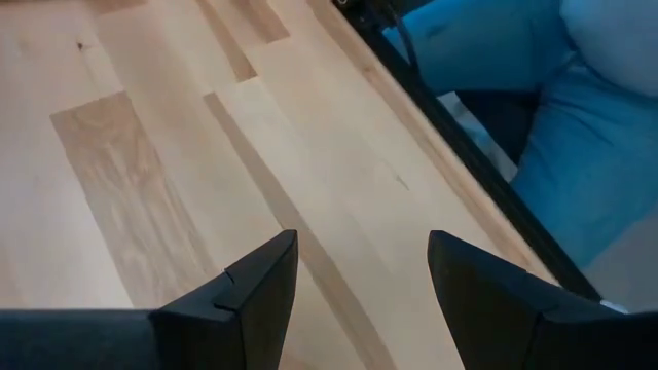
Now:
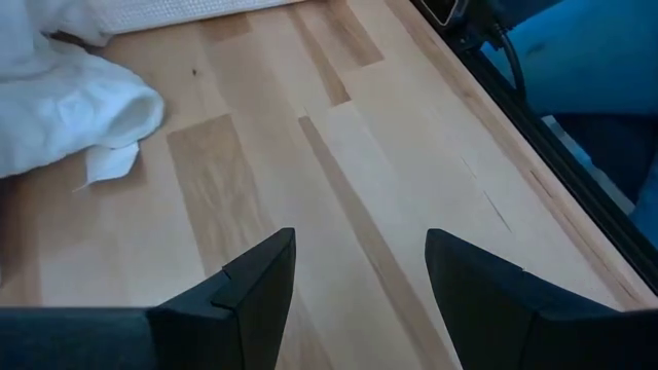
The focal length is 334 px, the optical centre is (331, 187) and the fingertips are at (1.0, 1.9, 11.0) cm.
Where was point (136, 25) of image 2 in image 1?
out of view
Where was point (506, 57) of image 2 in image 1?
[400, 35]
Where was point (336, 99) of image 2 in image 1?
[242, 74]
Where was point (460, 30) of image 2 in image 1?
[360, 8]
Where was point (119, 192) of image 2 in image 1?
out of view
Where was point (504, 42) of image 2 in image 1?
[396, 21]
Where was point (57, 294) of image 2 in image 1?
out of view
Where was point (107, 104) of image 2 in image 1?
out of view
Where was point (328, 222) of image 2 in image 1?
[242, 198]
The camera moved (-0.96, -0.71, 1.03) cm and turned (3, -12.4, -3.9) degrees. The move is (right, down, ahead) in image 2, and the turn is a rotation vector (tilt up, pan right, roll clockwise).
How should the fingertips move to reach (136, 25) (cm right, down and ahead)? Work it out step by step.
In image 1: out of view, so can't triangulate
Estimated depth ≈ 26.1 cm
Right of the camera ≈ -15.5 cm
Down from the camera ≈ -12.9 cm
From the fingertips = (right, down, depth) − fingertips = (-15.5, -12.9, 26.1) − (1.0, 1.9, 11.0) = (-16.5, -14.8, 15.1) cm
Would closing now pinch that exact spot? no
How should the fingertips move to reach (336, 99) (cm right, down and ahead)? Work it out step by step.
In image 1: (242, 74)
Lens distortion: small, but the shift is too small to rely on once the turn is undone
Estimated depth ≈ 24.9 cm
Right of the camera = (x − centre x) × depth / focal length = (336 − 331) × 24.9 / 334 = 0.4 cm
Down from the camera = (y − centre y) × depth / focal length = (99 − 187) × 24.9 / 334 = -6.6 cm
From the fingertips = (right, down, depth) − fingertips = (0.4, -6.6, 24.9) − (1.0, 1.9, 11.0) = (-0.6, -8.5, 13.9) cm
Would closing now pinch that exact spot? no
